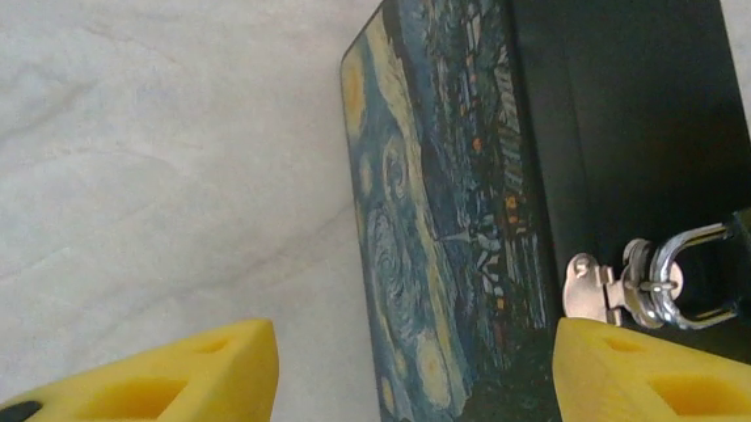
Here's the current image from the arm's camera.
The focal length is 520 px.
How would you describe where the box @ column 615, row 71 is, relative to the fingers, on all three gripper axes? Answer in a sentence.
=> The hand-frame displacement from the fingertips to the box @ column 615, row 71 is 57 mm to the right, 29 mm up and 73 mm forward.
